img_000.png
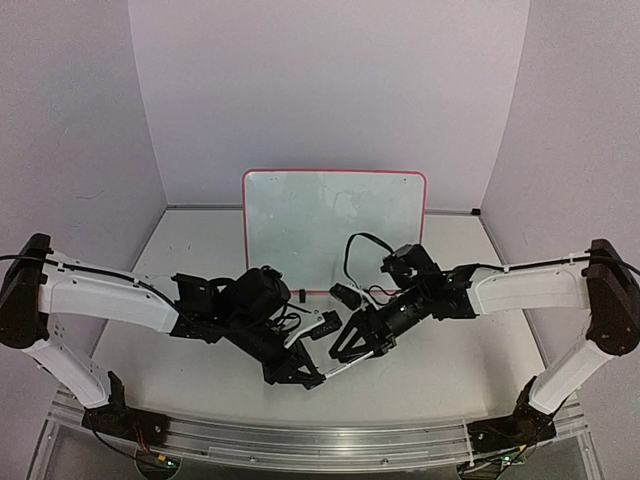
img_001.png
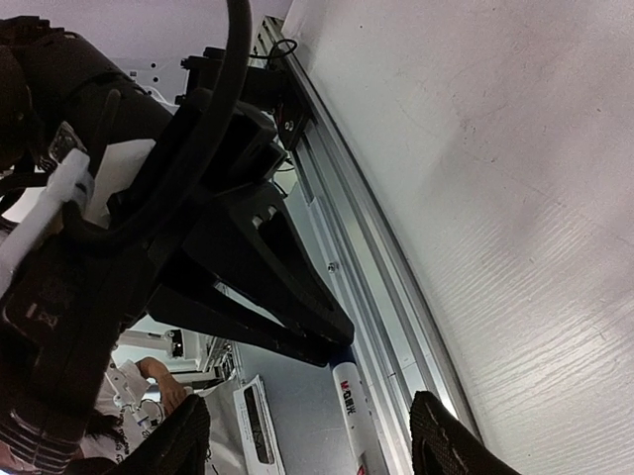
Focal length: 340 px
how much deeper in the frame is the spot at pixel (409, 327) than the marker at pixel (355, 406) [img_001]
Depth difference is 14.8 cm.
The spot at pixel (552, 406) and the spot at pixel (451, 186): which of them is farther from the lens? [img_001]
That's the spot at pixel (451, 186).
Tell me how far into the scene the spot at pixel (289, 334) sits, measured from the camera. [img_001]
Approximately 13.2 cm.
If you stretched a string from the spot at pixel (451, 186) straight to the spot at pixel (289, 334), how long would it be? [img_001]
It comes to 16.5 cm.
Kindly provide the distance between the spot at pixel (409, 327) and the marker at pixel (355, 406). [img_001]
It comes to 16.2 cm.
